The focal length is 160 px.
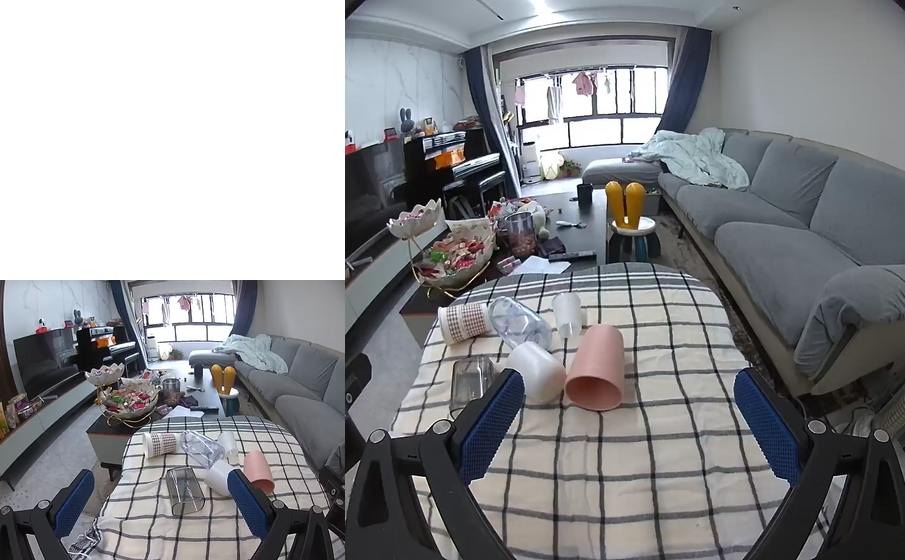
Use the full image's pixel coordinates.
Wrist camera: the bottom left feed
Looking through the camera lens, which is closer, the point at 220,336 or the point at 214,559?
the point at 214,559

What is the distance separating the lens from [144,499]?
329 mm

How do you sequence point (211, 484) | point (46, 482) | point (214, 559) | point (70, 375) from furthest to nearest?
1. point (70, 375)
2. point (46, 482)
3. point (211, 484)
4. point (214, 559)

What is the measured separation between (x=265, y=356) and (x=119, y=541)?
232.7 cm

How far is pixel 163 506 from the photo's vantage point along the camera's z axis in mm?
314

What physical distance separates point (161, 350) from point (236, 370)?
112.19 inches

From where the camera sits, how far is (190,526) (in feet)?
0.881

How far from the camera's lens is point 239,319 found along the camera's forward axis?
2.627 m

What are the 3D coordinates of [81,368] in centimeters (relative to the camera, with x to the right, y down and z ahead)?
(-140.9, -83.5, 215.2)

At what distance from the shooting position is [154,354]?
454.2 cm

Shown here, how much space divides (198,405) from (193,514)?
0.687 metres

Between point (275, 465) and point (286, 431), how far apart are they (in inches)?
8.03

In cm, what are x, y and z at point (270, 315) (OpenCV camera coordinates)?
(198.6, -208.0, 225.6)

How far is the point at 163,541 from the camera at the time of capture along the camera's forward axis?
0.789 feet

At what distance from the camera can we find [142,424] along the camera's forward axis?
762 millimetres

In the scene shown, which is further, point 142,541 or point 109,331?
point 109,331

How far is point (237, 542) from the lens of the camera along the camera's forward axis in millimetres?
224
